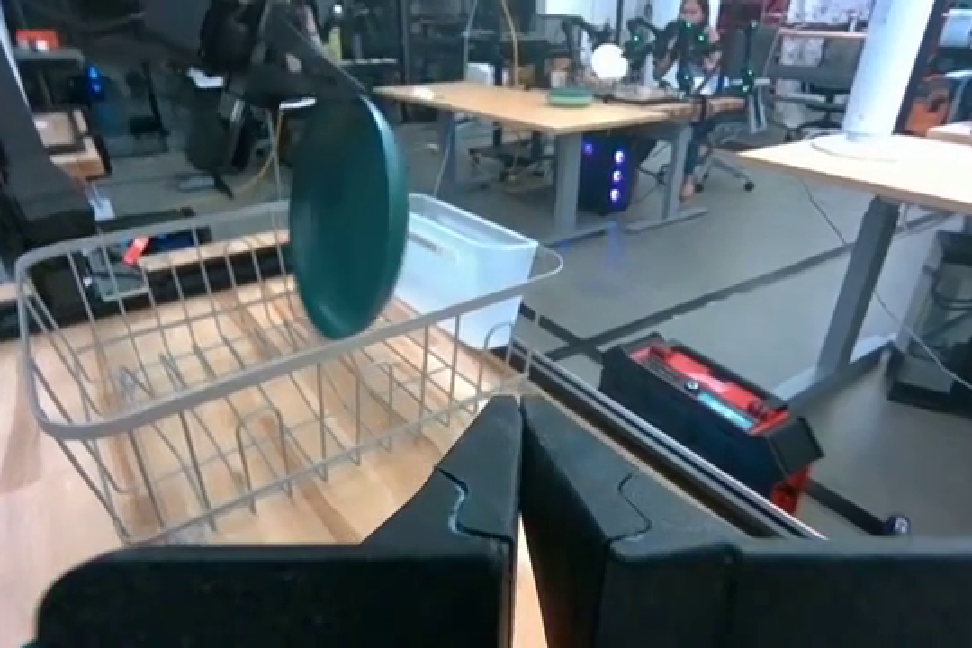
remaining TCP advance to the white bin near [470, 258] (centimetres)	39.1
fingertip plane to the green plate near [350, 191] (centimetres)	37.2
the white bin sideways correction (centimetres; use signs: + is left)	1.7
the green plate near [350, 191] horizontal side vs hand	left
